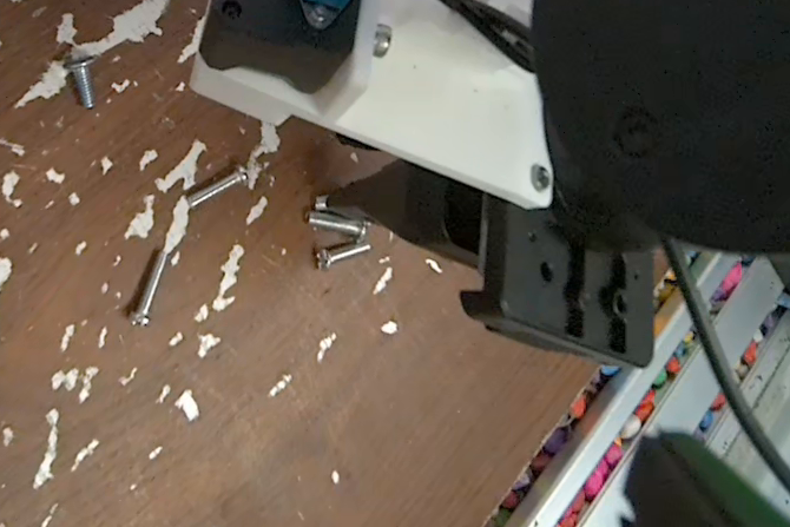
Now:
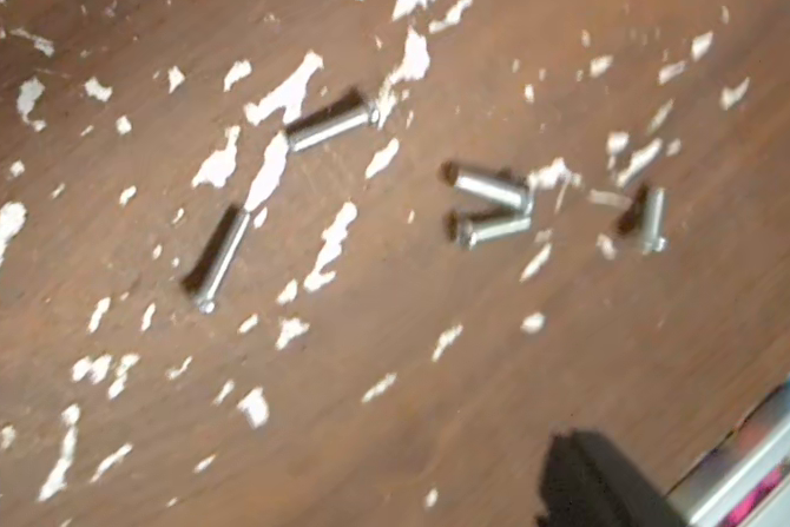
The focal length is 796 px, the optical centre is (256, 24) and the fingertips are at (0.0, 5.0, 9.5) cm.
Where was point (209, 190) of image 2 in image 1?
[137, 241]
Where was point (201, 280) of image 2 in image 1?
[138, 307]
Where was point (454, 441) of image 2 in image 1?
[345, 428]
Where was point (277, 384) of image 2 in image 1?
[202, 386]
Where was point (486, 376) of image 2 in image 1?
[361, 373]
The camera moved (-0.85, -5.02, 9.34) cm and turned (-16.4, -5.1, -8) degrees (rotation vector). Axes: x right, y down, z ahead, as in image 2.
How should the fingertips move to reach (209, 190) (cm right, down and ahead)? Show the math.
Same point in image 1: (137, 241)
Lens distortion: small
With the camera's turn undone = (137, 241) rotated by (16.4, 5.1, 8) degrees = (199, -5)
Parallax in y = -5 − 190 = -195 px
Pixels from centre = -5 − 24 = -29 px
Depth = (focal length × move down − pixels from centre × move ahead) ÷ parallax = (796 × (-5.02) − (-29) × 9.34) ÷ (-195) = (-3995.92 − (-270.86)) ÷ (-195) = -3725.06 ÷ (-195) = 19.1 cm
Right of the camera ≈ -1.1 cm
Down from the camera ≈ 3.7 cm
From the fingertips = (right, down, depth) − fingertips = (-1.1, 3.7, 19.1) − (0.0, 5.0, 9.5) = (-1.1, -1.3, 9.6) cm
Would the fingertips close on that exact spot? no
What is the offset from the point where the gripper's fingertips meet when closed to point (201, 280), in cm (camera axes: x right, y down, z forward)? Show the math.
Same point in image 1: (138, 307)
Lens distortion: small
With the camera's turn undone = (138, 307) rotated by (16.4, 5.1, 8) degrees = (194, 54)
Parallax in y = 54 − 280 = -226 px
Pixels from centre = 54 − 24 = 30 px
Depth = (focal length × move down − pixels from centre × move ahead) ÷ parallax = (796 × (-5.02) − 30 × 9.34) ÷ (-226) = (-3995.92 − 280.2) ÷ (-226) = -4276.12 ÷ (-226) = 18.9 cm
Right of the camera ≈ -1.3 cm
Down from the camera ≈ 5.7 cm
From the fingertips = (right, down, depth) − fingertips = (-1.3, 5.7, 18.9) − (0.0, 5.0, 9.5) = (-1.3, 0.7, 9.4) cm
Would the fingertips close on that exact spot? no
